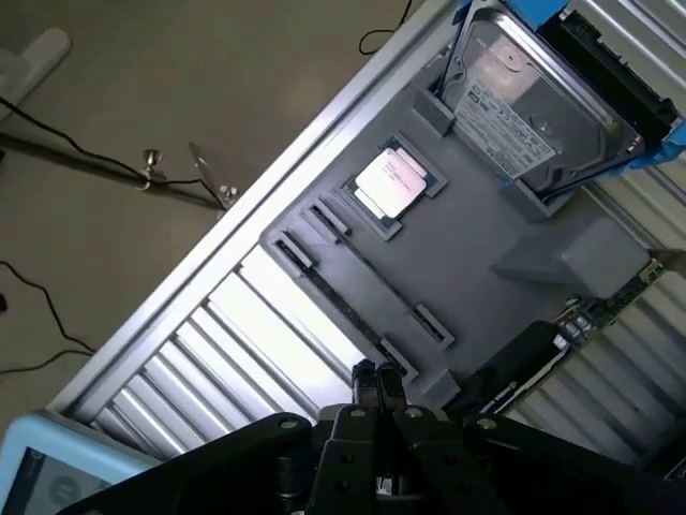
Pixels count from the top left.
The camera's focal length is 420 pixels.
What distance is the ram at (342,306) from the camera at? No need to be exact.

~0.33 m

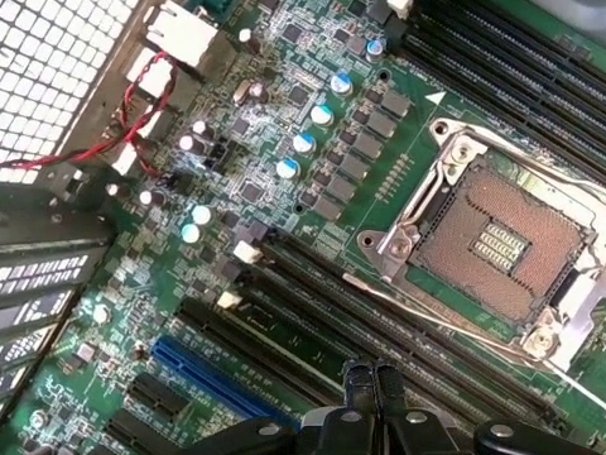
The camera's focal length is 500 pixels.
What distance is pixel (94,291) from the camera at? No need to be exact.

~0.23 m

